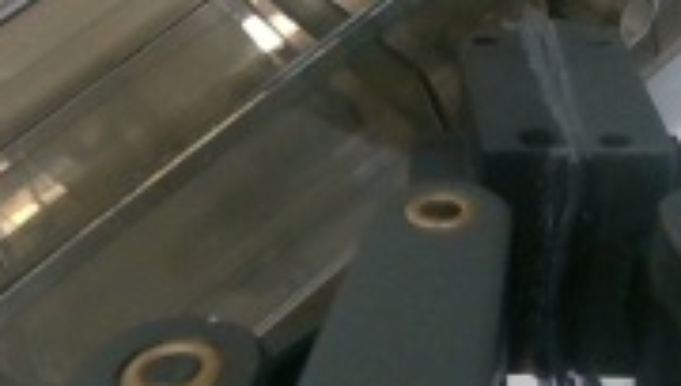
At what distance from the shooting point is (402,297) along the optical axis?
0.07 meters

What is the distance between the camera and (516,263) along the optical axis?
0.292 ft

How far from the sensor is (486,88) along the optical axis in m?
0.10

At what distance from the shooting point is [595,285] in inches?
3.47

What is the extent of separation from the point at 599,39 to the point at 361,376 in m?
0.07

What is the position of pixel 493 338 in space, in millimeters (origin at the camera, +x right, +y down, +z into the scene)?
(12, 11, 64)

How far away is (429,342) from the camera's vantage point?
6.4cm

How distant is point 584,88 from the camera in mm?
95

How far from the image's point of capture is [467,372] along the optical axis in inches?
2.40

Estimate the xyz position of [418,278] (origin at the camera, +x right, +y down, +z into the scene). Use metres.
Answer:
(0.007, 0.007, 0.071)

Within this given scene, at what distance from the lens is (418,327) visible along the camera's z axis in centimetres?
6.6

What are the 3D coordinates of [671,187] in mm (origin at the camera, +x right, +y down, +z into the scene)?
(36, -1, 84)

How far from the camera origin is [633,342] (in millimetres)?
87
